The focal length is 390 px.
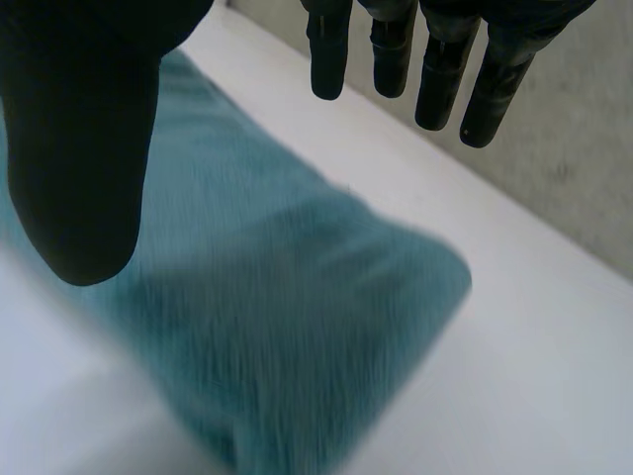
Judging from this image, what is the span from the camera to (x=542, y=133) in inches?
22.33

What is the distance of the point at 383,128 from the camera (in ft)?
2.129

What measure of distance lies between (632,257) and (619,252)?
15 millimetres

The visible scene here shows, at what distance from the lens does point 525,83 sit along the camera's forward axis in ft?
1.861

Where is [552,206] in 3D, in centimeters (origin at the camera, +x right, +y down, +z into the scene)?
(35.7, -4.2, 57.7)

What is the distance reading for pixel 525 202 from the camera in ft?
1.968

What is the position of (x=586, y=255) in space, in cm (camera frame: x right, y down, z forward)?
(39.6, 3.1, 56.0)

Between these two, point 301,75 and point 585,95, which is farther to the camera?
point 301,75

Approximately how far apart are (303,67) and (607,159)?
0.521m

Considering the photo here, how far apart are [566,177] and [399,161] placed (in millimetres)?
242

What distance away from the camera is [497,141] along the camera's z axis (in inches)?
23.85

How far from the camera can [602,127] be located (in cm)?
52.3

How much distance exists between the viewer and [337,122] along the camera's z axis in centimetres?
59.6

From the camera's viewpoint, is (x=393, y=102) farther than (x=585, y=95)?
Yes

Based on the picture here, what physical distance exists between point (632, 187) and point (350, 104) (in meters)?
0.429

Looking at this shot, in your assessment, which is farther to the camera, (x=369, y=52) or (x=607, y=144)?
(x=369, y=52)

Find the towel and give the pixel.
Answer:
(296, 296)

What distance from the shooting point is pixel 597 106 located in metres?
0.522
